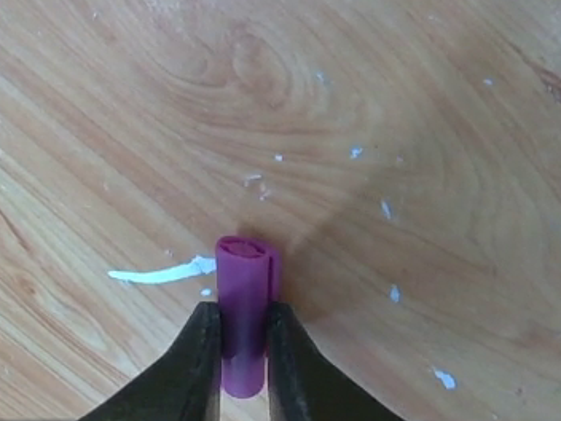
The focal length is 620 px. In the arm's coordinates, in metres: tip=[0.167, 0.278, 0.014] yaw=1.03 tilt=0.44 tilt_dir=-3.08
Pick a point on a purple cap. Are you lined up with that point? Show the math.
Purple cap: at (243, 276)
Spot straight below the gripper: (231, 303)
Gap right in the picture ≈ 0.006 m
Gap up in the picture ≈ 0.015 m
Picture right, in the arm's axes = (cos(yaw), sin(yaw)) = (cos(1.03), sin(1.03)) = (0.515, 0.857)
Picture up, in the arm's axes = (-sin(yaw), cos(yaw)) = (-0.857, 0.515)
Move = gap right × picture right + gap up × picture up = 0.006 × (0.515, 0.857) + 0.015 × (-0.857, 0.515) = (-0.010, 0.013) m
New position = tip + move = (0.167, 0.278) + (-0.010, 0.013) = (0.157, 0.291) m
Length of the move = √((-0.010)² + 0.013²) = 0.016 m
Lined up (within 0.02 m)? 0.016 < 0.02, so yes
